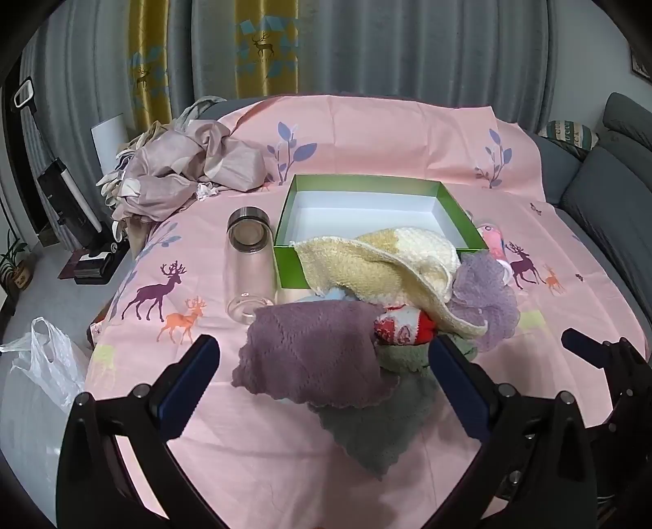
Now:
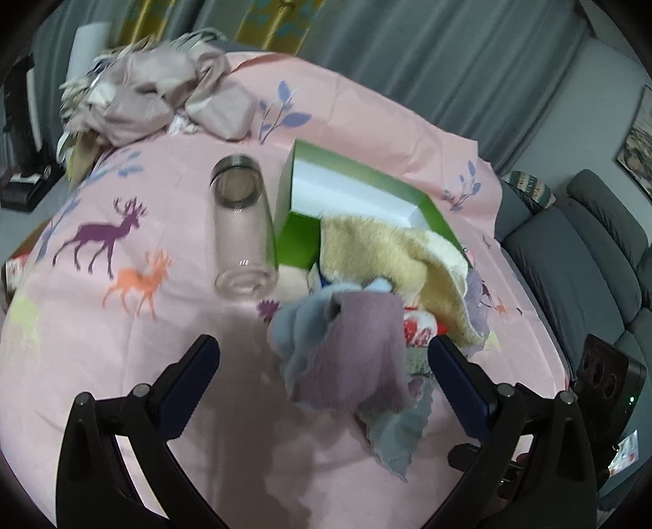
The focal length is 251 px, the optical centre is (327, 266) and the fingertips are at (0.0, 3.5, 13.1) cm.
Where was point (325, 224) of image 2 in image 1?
[297, 250]
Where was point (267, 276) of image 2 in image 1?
[265, 300]
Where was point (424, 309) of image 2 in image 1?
[411, 306]
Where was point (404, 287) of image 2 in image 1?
[367, 290]
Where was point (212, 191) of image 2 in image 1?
[230, 242]
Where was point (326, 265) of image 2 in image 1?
[309, 283]
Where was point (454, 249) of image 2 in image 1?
[435, 238]
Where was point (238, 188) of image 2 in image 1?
[251, 234]
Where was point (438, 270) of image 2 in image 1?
[403, 267]
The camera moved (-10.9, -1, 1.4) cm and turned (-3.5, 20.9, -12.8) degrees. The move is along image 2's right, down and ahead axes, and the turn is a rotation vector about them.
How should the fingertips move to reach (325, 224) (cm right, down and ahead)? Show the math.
Match in image 1: (297, 250)
Lens distortion: small
Corrected for the turn = (297, 250) rotated by (3.5, -20.9, 12.8) degrees = (202, 213)
Parallax in x = 202 - 325 = -123 px
Pixels from centre = 202 - 327 = -125 px
Depth = (focal length * move right - pixels from centre * move ahead) / parallax = (251 * (-10.9) - (-125) * 1.4) / (-123) = (-2735.9 - (-175)) / (-123) = -2560.9 / (-123) = 20.8 cm
Right of the camera = (x - centre x) * depth / focal length = (325 - 327) * 20.8 / 251 = -0.2 cm
Down from the camera = (y - centre y) * depth / focal length = (224 - 266) * 20.8 / 251 = -3.5 cm
Offset = (right, down, depth) - fingertips = (-0.2, -3.5, 20.8) - (0.0, 3.5, 13.1) = (-0.2, -7.0, 7.7) cm
Between the fingers? no
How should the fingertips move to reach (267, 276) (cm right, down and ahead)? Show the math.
Match in image 1: (265, 300)
Lens distortion: small
Corrected for the turn = (265, 300) rotated by (3.5, -20.9, 12.8) degrees = (148, 261)
Parallax in x = 148 - 267 = -119 px
Pixels from centre = 148 - 327 = -179 px
Depth = (focal length * move right - pixels from centre * move ahead) / parallax = (251 * (-10.9) - (-179) * 1.4) / (-119) = (-2735.9 - (-250.6)) / (-119) = -2485.3 / (-119) = 20.9 cm
Right of the camera = (x - centre x) * depth / focal length = (267 - 327) * 20.9 / 251 = -5.0 cm
Down from the camera = (y - centre y) * depth / focal length = (276 - 266) * 20.9 / 251 = 0.8 cm
Offset = (right, down, depth) - fingertips = (-5.0, 0.8, 20.9) - (0.0, 3.5, 13.1) = (-5.0, -2.7, 7.8) cm
Between the fingers? no
